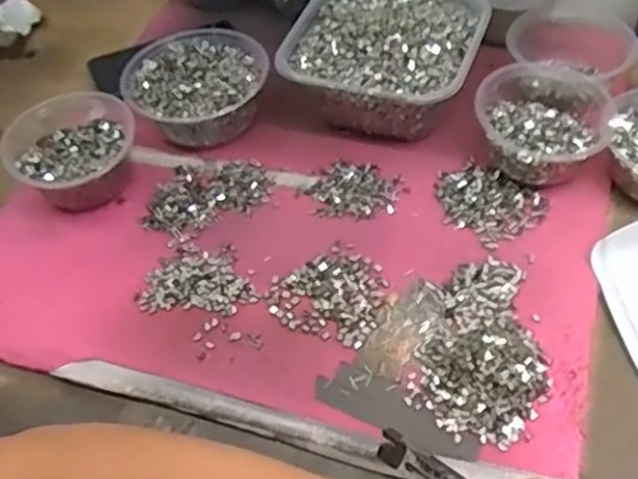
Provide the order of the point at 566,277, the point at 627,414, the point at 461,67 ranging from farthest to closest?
1. the point at 461,67
2. the point at 566,277
3. the point at 627,414

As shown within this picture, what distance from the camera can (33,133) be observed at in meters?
0.635

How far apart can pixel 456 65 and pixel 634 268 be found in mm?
229

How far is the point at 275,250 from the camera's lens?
0.587 m

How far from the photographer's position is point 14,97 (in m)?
0.791

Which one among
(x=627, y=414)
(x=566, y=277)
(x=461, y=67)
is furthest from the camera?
(x=461, y=67)

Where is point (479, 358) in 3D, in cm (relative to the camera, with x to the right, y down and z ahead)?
(11.3, 8.4, 48.7)

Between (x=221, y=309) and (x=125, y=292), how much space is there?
80 millimetres

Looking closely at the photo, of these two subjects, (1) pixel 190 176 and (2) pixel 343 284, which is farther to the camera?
(1) pixel 190 176

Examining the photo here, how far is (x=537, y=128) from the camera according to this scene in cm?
57.9

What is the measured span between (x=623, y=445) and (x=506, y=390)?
85mm

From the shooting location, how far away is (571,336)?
51.1cm

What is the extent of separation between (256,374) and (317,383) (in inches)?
1.84

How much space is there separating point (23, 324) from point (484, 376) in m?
0.354

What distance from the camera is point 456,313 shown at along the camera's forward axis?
1.730 feet

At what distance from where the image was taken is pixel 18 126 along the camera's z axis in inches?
24.57

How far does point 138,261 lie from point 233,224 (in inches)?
3.30

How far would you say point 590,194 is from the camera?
0.589 m

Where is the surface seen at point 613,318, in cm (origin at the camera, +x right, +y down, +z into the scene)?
(22.3, 6.0, 51.7)

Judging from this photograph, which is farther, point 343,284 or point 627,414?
point 343,284

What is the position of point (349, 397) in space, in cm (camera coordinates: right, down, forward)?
(2.2, 11.3, 50.2)

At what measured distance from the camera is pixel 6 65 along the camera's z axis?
0.817 m

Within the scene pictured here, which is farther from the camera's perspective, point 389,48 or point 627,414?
point 389,48
